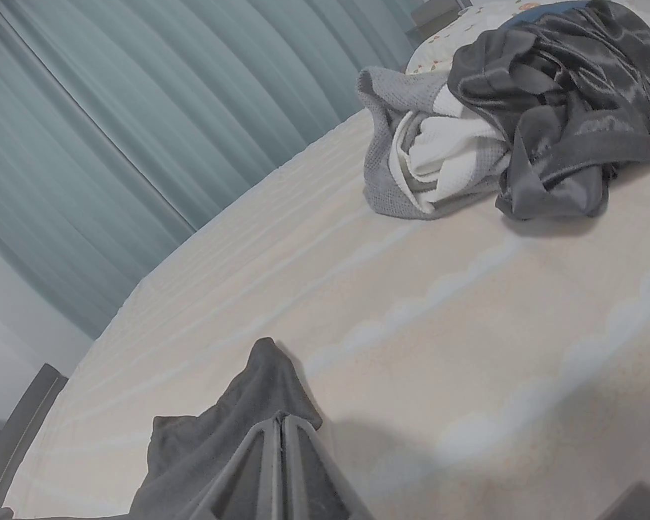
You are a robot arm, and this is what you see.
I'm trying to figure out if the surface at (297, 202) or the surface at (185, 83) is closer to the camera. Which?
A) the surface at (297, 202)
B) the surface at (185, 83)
A) the surface at (297, 202)
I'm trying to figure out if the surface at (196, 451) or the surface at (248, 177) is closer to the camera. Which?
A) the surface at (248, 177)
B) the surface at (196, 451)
B) the surface at (196, 451)
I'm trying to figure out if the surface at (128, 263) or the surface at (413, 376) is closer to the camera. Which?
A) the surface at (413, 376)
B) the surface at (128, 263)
A) the surface at (413, 376)
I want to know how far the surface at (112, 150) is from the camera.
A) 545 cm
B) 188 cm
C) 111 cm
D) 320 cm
C) 111 cm
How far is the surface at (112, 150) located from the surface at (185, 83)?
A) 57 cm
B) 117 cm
A) 57 cm
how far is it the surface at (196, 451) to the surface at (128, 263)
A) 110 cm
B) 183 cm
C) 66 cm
B) 183 cm
